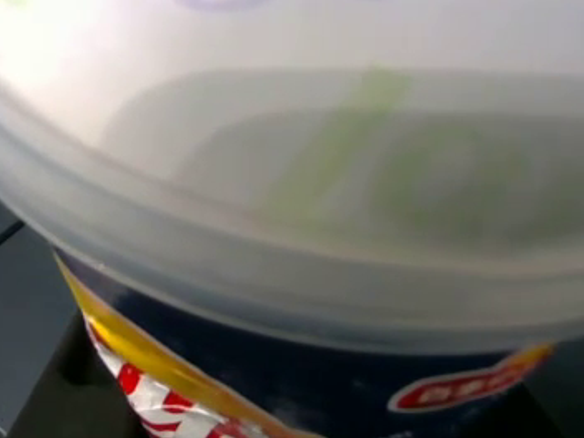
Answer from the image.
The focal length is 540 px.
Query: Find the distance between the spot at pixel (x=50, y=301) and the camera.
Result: ~27.7 cm.
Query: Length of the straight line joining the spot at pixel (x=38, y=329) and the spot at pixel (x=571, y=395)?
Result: ~27.8 cm.
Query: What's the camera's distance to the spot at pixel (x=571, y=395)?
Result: ~30.5 cm.
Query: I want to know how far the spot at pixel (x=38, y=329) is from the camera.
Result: ~26.5 cm.
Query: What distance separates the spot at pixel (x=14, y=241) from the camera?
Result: ~29.6 cm.
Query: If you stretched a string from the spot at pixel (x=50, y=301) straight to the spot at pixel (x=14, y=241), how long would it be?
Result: ~4.8 cm.
